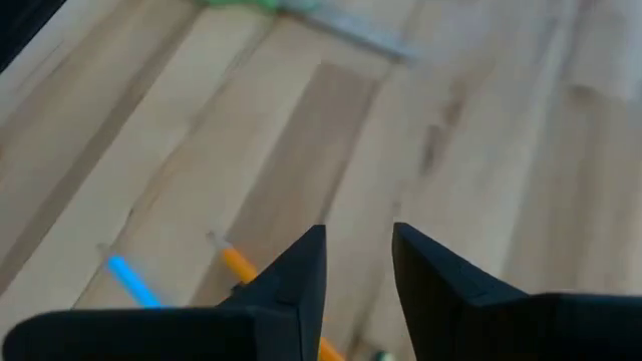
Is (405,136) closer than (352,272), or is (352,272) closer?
(352,272)

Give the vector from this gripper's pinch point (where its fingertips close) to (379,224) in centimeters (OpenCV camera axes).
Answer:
(1.7, 0.3, 5.7)

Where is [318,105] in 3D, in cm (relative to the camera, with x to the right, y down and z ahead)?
(-0.5, -4.4, 18.9)

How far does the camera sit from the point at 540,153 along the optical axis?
0.176 m

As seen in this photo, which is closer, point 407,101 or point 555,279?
point 555,279

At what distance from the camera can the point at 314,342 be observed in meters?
0.076

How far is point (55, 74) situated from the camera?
0.205 metres

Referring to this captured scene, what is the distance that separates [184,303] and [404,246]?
0.401 feet

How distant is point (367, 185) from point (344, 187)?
0.040ft

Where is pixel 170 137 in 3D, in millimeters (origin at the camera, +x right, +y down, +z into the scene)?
(-90, -25, 187)

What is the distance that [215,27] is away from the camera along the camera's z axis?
0.211 m

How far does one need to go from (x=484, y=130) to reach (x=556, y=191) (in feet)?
0.157

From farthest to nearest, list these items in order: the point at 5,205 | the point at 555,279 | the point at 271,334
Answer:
1. the point at 5,205
2. the point at 555,279
3. the point at 271,334

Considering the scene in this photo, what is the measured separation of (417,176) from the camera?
0.570 ft

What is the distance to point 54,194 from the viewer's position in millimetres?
179

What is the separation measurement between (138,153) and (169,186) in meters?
0.028

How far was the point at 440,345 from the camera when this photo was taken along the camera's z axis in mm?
68

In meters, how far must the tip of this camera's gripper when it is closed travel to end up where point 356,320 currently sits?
0.064

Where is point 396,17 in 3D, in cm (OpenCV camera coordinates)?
(4.5, -10.5, 20.7)

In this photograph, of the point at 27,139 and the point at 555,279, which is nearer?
the point at 555,279

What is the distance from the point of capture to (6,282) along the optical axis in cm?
16.5

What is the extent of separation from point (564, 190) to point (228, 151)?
0.181 metres

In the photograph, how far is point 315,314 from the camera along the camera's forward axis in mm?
77

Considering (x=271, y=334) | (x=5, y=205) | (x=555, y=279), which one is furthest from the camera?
(x=5, y=205)

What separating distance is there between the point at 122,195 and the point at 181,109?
0.190ft

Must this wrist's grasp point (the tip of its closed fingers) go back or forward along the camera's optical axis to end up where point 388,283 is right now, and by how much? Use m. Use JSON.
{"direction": "forward", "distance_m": 0.048}

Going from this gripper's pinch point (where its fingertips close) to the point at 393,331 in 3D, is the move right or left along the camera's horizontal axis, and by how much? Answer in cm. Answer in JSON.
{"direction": "right", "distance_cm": 2.1}
